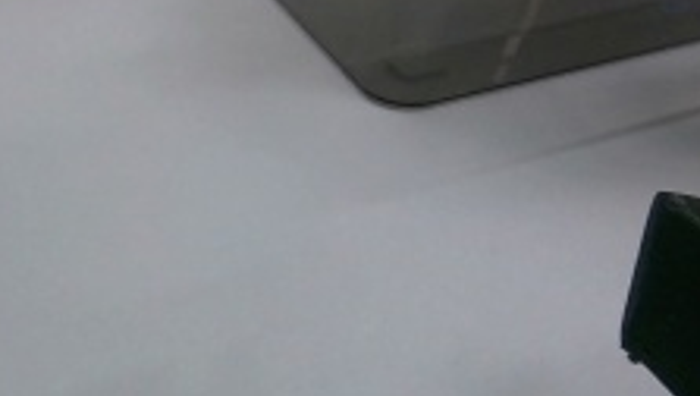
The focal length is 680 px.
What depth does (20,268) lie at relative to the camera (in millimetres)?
201

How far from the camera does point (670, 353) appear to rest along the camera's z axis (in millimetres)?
92

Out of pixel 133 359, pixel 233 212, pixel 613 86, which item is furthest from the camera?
pixel 613 86

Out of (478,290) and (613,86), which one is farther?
(613,86)

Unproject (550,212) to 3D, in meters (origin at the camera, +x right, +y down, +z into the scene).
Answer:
(0.066, 0.005, 0.244)

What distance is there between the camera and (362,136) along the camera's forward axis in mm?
266

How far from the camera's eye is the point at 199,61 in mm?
300

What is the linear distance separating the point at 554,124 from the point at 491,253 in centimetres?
8.0

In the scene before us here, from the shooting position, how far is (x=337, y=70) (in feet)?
0.989

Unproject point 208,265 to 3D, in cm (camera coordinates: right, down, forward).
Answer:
(-4.4, 2.1, 21.0)

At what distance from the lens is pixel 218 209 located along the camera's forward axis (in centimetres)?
22.9

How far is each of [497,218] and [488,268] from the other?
0.079 feet

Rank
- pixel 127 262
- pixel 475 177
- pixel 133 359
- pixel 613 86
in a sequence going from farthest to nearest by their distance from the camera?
pixel 613 86 → pixel 475 177 → pixel 127 262 → pixel 133 359

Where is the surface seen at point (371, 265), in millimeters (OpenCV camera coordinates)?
(6, 21, 218)

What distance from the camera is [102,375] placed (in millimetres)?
177

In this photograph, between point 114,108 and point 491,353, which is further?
point 114,108

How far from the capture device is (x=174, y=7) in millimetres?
337

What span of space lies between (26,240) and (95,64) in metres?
0.112

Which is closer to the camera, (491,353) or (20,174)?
(491,353)

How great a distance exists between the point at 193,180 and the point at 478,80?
12.4 centimetres

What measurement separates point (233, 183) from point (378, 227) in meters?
0.053

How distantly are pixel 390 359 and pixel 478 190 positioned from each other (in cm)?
8.1

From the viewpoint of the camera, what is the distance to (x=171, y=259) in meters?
0.210
